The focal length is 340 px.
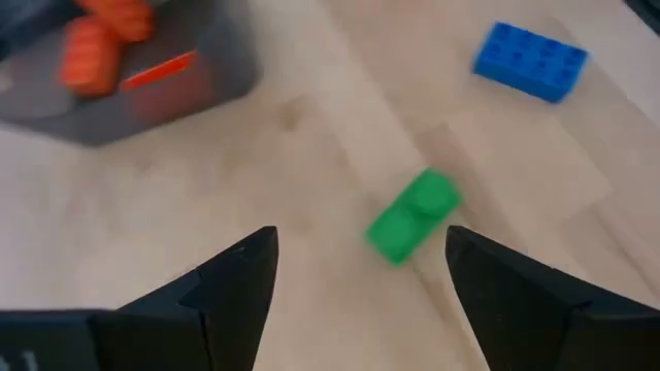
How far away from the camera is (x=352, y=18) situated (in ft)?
0.897

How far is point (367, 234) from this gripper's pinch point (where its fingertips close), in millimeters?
120

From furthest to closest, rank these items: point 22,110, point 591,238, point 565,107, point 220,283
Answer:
1. point 22,110
2. point 565,107
3. point 591,238
4. point 220,283

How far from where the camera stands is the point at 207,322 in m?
0.060

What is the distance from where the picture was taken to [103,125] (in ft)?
0.837

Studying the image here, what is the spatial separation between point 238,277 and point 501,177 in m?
0.206

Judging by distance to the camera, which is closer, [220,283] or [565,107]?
[220,283]

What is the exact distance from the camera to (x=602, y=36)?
236mm

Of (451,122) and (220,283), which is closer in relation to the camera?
(220,283)

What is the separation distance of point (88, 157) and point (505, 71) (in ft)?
1.115

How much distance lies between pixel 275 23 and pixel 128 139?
0.526ft

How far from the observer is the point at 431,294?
0.216 meters

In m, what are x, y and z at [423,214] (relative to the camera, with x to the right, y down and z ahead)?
(0.054, 0.015, 0.199)

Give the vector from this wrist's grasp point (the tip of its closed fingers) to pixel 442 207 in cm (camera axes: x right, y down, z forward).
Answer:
(5.4, -0.8, 8.6)

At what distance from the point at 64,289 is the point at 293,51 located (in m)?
0.265

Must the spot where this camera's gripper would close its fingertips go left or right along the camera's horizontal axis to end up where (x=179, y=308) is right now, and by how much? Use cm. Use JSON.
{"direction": "left", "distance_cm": 3.7}

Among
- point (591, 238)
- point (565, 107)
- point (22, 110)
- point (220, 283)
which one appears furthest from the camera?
point (22, 110)

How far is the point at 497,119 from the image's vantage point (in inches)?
9.25

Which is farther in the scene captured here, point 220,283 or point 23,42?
point 23,42

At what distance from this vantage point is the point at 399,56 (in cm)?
25.9

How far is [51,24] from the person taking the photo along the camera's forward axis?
1.030 ft

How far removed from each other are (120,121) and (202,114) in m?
0.060

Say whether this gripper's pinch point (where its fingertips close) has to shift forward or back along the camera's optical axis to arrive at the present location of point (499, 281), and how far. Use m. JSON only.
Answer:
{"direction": "back", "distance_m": 0.031}

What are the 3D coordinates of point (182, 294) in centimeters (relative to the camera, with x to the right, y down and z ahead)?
(-2.9, 2.0, 6.5)

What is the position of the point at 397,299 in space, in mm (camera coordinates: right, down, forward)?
(43, 73, 219)

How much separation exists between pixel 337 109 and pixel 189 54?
0.123 metres

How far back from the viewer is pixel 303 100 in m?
0.264
